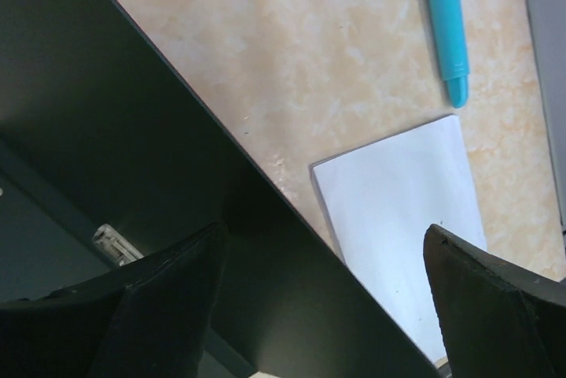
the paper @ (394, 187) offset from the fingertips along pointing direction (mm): 177
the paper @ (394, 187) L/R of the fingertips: right
